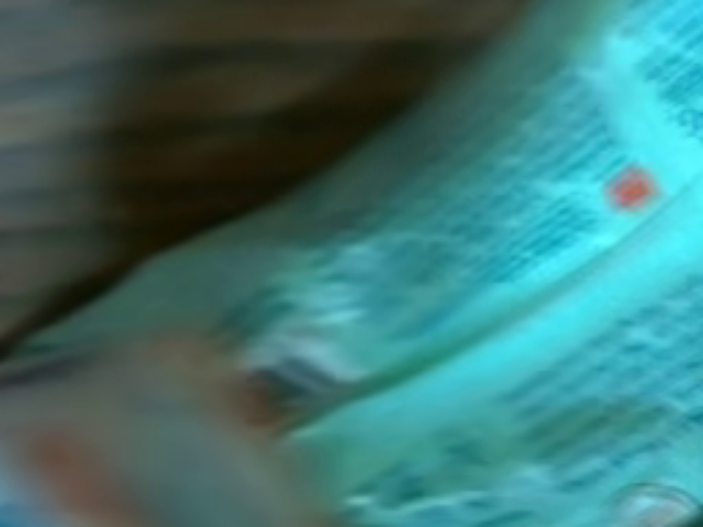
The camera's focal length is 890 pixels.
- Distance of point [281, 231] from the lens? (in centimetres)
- 11.7 cm
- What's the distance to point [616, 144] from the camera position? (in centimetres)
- 10.9 cm
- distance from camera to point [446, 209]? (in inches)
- 4.4 in
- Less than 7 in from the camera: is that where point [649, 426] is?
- yep
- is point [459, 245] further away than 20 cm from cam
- nope
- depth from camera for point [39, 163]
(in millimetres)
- 127 mm
